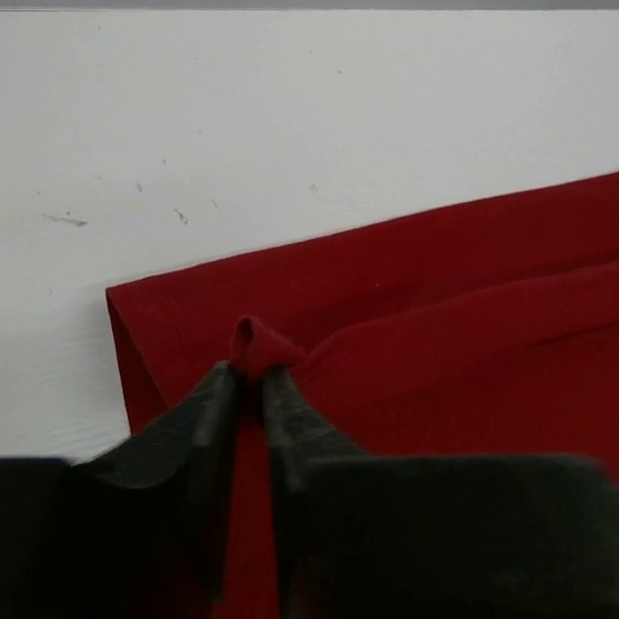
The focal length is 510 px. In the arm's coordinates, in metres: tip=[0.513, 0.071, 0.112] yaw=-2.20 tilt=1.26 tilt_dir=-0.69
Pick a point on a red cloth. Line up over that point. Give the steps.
Red cloth: pixel (508, 323)
Where the gripper would land: (250, 371)
Error right in the picture ~ 0.143 m
Error up in the picture ~ 0.051 m
Picture right, in the arm's axes = (cos(yaw), sin(yaw)) = (cos(-2.20), sin(-2.20)) = (-0.589, -0.808)
Picture up, in the arm's axes = (-sin(yaw), cos(yaw)) = (0.808, -0.589)
Move = error right * picture right + error up * picture up = 0.143 * (-0.589, -0.808) + 0.051 * (0.808, -0.589) = (-0.043, -0.146) m
New position = tip + move = (0.513, 0.071) + (-0.043, -0.146) = (0.470, -0.075) m
Length of the move = sqrt((-0.043)**2 + (-0.146)**2) = 0.152 m
Already lined up (within 0.02 m)? 0.152 >= 0.02, so no
